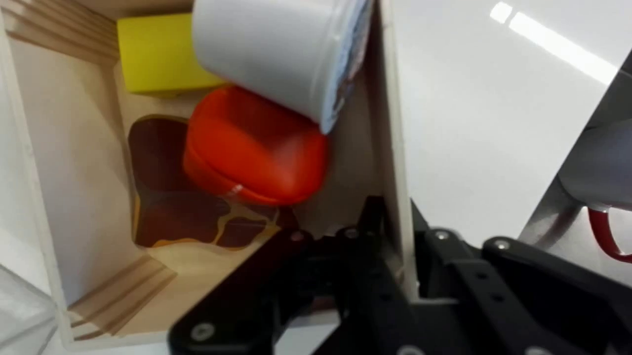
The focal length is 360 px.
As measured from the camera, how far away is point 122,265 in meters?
0.171

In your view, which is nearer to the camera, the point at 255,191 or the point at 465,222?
the point at 255,191

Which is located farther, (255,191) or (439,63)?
(439,63)

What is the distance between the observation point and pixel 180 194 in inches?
7.52

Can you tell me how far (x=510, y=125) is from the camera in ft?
0.634

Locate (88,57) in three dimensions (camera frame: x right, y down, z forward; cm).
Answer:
(-10.8, -5.7, 17.1)

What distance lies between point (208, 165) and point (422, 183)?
11.4 centimetres

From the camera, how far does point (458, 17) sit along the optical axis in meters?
0.194

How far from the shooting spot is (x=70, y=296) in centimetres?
13.8

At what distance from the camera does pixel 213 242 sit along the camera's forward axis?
193 millimetres

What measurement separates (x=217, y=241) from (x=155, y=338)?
0.199 feet

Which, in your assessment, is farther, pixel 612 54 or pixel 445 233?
pixel 612 54

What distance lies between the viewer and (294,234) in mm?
125

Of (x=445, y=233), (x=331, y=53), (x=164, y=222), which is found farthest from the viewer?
(x=164, y=222)

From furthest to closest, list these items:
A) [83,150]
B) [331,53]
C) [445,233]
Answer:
[83,150], [445,233], [331,53]

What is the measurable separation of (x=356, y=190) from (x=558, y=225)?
0.952 ft

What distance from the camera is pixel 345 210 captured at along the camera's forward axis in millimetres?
190

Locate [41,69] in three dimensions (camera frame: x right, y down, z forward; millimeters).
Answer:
(-109, -43, 143)

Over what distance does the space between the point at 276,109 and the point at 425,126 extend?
0.093 metres

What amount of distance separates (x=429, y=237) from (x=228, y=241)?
4.34 inches

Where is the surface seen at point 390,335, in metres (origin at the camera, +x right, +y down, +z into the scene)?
(0.015, 0.032, 0.073)

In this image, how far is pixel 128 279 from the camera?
0.553 ft

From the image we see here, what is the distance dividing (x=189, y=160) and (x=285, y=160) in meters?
0.038
